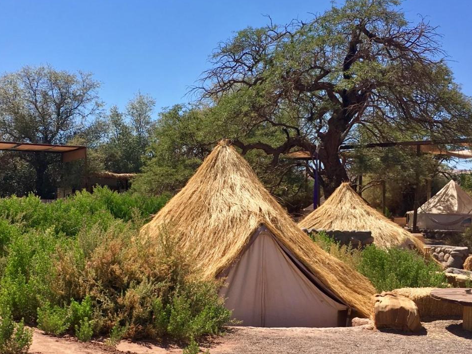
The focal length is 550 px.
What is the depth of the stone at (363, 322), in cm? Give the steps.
Opposite edges: (351, 322), (372, 321)
Actual size: about 26.6 cm
Size in pixels = sqrt((372 - 351)^2 + (322 - 321)^2) = 21 px
Distance = focal length * actual size / size in pixels = 550 * 26.6 / 21 = 696.7 cm
